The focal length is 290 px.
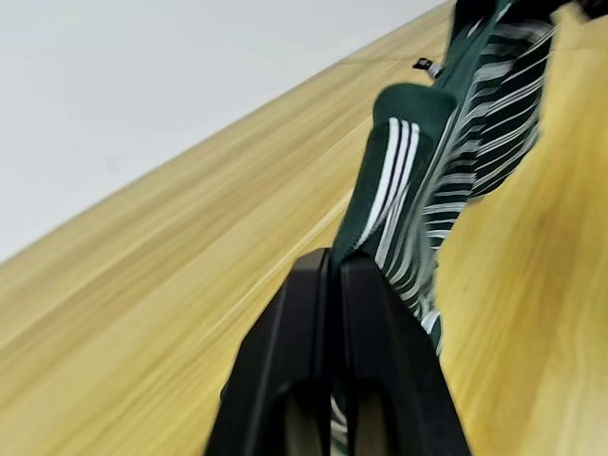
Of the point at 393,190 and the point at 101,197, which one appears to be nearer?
the point at 393,190

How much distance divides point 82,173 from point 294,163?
40.0 cm

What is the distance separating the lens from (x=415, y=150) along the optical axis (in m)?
0.097

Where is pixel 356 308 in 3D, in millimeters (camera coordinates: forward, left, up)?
(64, -10, -14)

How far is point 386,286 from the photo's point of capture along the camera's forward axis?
0.229ft

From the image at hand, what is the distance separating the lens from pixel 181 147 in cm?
62.7

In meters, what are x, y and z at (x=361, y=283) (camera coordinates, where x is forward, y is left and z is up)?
(0.070, -0.012, -0.010)

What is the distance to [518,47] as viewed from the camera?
0.155m

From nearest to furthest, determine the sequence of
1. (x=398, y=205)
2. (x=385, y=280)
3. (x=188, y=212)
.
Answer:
(x=385, y=280) → (x=398, y=205) → (x=188, y=212)

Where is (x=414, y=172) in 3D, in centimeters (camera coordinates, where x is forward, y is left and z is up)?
(9.8, -3.5, 2.4)

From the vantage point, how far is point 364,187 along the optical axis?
0.092 m

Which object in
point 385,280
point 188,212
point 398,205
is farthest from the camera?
point 188,212

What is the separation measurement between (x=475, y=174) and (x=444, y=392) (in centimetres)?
18.0

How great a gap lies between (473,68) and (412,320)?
121 mm

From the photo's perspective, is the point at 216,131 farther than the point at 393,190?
Yes

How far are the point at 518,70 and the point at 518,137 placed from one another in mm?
41

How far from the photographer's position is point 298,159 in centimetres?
55.8

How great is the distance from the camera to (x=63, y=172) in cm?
52.1

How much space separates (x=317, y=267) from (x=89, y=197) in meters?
0.659

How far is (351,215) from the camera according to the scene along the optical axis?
3.50 inches

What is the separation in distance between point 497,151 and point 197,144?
0.666 metres

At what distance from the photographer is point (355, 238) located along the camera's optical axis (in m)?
0.085
